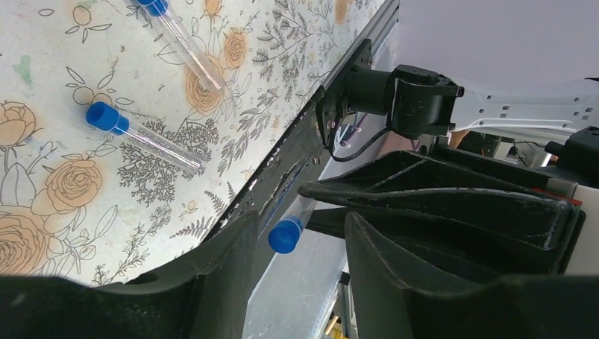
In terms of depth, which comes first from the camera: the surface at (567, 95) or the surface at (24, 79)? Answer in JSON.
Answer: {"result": "surface at (24, 79)"}
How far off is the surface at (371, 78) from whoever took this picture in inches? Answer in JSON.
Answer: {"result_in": 17.6}
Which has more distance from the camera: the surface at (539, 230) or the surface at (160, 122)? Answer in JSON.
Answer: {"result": "surface at (160, 122)"}
